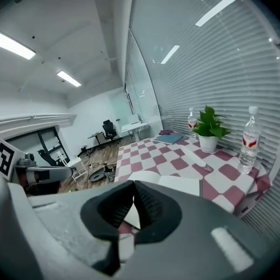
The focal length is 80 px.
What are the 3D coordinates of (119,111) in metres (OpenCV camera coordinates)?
(-0.965, -1.373, 3.741)

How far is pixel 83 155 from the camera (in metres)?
3.414

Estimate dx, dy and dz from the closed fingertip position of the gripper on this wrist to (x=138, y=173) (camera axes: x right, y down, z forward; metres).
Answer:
(0.007, 0.107, 0.267)

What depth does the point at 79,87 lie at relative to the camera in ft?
10.155

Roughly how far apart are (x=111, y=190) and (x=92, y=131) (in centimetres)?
434.2

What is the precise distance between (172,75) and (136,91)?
1.437m

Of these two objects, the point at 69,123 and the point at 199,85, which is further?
the point at 69,123

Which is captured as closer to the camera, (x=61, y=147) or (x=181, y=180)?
(x=181, y=180)

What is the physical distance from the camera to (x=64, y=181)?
1679mm

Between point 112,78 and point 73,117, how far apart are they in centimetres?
278.0

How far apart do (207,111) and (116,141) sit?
3.874 meters

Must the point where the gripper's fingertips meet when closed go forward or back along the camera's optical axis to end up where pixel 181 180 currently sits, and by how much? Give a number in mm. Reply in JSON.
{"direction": "forward", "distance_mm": 165}

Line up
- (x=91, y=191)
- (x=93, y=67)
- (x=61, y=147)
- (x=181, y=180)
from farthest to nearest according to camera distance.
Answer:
(x=61, y=147), (x=93, y=67), (x=181, y=180), (x=91, y=191)

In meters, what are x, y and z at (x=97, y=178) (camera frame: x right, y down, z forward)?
(-0.926, 0.833, 1.572)

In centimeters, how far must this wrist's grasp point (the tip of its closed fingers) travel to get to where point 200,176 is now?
30.1

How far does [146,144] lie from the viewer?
2.386 ft

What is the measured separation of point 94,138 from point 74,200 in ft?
14.386

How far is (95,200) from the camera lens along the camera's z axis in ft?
0.164

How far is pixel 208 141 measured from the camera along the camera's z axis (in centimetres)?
33.6

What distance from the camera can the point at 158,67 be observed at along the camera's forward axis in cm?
66.4

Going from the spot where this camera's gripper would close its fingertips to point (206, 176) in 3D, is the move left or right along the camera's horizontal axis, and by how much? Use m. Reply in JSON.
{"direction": "right", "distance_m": 0.265}

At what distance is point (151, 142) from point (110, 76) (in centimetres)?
428.1

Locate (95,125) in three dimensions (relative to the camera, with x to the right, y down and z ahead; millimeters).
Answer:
(-2139, -714, 3683)

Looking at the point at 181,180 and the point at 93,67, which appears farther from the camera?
the point at 93,67

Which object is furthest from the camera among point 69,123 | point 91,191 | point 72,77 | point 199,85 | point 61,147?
point 69,123

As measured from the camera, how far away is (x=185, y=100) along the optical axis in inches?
21.83

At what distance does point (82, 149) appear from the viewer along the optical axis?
3.689 metres
